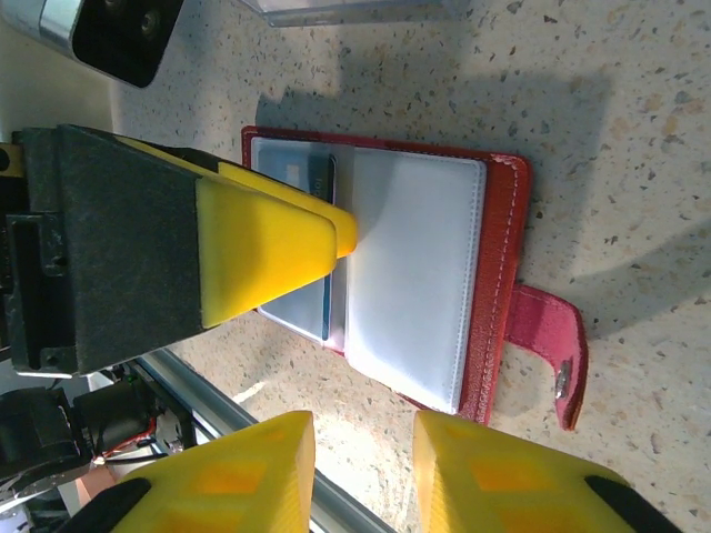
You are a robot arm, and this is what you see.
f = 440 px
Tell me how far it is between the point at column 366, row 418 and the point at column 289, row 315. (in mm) approximately 64 millimeters
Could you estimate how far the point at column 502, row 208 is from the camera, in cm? approximately 13.3 centimeters
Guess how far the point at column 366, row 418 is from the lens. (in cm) approximately 21.6 centimeters
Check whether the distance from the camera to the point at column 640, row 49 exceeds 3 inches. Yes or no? yes
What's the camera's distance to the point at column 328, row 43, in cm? approximately 18.0 centimeters
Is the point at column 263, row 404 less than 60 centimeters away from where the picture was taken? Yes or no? yes
